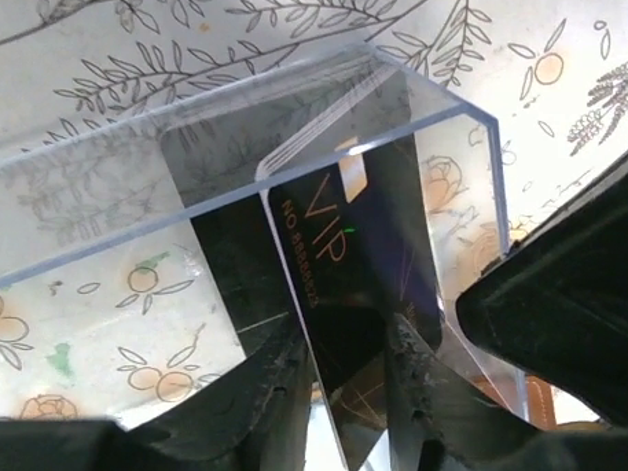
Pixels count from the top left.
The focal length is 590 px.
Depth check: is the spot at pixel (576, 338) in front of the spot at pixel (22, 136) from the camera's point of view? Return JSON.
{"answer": true}
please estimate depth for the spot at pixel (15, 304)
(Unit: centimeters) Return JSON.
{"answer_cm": 16.7}
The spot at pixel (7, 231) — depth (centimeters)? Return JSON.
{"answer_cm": 15.7}
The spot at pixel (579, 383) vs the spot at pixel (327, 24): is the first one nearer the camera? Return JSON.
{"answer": true}
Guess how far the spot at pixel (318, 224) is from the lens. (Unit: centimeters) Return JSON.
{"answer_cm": 12.0}
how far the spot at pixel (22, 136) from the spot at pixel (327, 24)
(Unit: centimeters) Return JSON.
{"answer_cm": 7.9}
